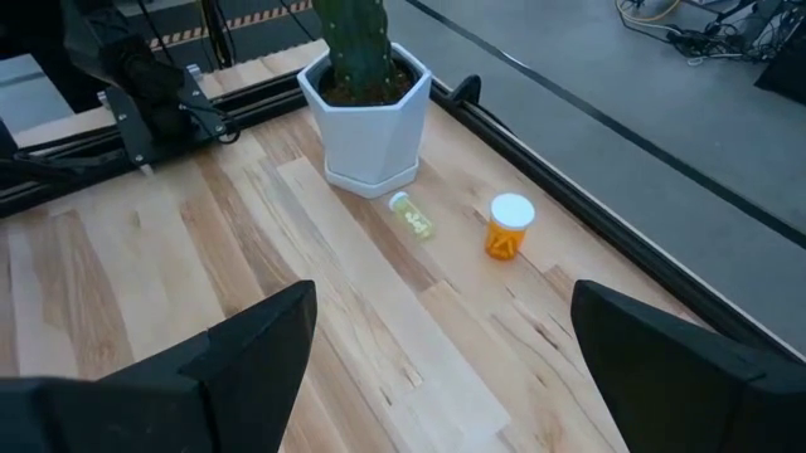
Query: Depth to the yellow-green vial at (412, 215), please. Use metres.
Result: around 0.500 metres
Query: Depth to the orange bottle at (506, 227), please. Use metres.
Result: around 0.415 metres
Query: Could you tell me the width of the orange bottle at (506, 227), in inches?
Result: around 1.6 inches
